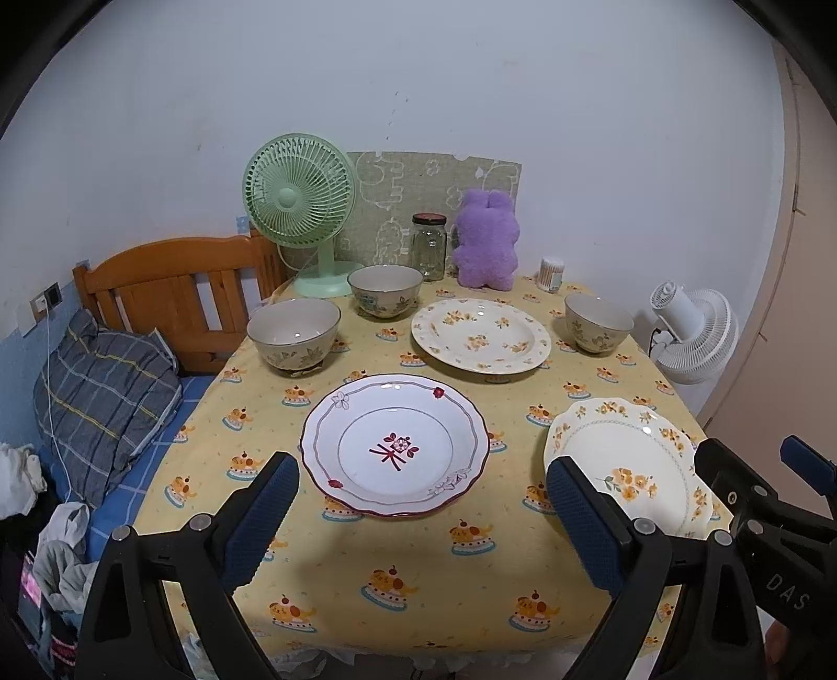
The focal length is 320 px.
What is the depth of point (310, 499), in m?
0.265
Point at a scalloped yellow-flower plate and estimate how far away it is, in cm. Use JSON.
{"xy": [625, 466], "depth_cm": 29.5}
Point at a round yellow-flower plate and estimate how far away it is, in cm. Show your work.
Location: (482, 335)
Edges: (410, 324), (551, 348)
Span in pixels = √((551 − 410)² + (348 − 324)²) = 143 px
Actual span ≈ 20.5 cm
Distance from the camera = focal length × actual span / span in pixels = 320 × 20.5 / 143 = 45.9 cm
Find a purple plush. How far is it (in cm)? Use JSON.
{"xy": [487, 241], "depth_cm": 61.7}
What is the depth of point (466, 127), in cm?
55.5
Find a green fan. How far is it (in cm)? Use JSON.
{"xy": [301, 204], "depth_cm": 45.4}
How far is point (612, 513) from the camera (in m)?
0.073
